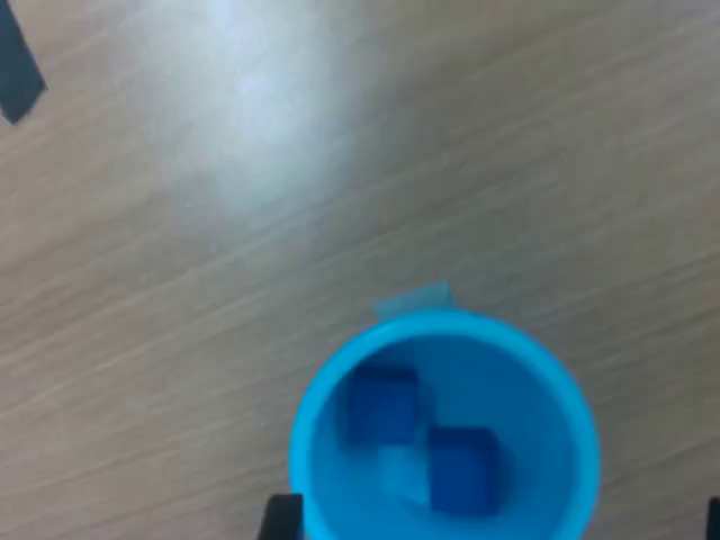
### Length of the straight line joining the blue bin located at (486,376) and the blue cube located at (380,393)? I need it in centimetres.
4.6 centimetres.

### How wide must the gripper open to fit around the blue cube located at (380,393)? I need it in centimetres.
2.8 centimetres.

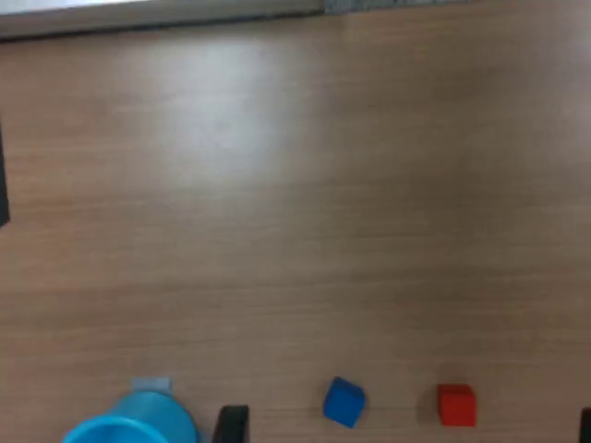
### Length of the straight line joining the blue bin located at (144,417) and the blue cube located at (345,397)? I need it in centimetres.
15.3 centimetres.

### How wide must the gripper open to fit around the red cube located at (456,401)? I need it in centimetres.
2.8 centimetres.

